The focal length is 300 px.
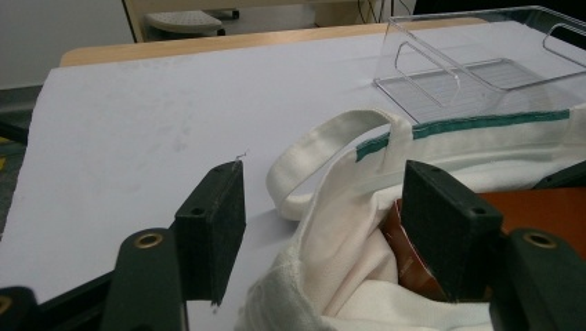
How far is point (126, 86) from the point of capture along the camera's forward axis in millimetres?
329

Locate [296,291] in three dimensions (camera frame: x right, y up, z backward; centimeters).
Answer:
(0.1, -4.4, -10.4)

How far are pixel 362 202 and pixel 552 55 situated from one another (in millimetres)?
461

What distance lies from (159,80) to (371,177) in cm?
28.1

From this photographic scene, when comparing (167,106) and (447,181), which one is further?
(167,106)

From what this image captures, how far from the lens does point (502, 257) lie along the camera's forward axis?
0.065m

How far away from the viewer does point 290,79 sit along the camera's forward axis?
364mm

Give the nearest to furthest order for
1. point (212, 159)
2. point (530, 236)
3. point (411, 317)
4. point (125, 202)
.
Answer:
point (530, 236)
point (411, 317)
point (125, 202)
point (212, 159)

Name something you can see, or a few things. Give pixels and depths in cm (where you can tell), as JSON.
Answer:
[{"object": "clear box", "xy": [477, 76]}, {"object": "bag handle", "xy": [311, 151], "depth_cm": 17.6}]

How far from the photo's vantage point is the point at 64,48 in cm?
113.9

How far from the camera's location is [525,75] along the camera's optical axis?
423 millimetres

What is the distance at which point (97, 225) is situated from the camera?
207 millimetres

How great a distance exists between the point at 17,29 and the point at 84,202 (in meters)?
1.279

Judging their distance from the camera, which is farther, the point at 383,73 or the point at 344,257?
the point at 383,73

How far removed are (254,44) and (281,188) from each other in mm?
331

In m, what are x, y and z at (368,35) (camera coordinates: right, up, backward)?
(0.121, 0.211, -0.483)

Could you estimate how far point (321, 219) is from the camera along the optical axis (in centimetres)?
15.6

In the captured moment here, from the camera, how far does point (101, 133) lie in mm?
273
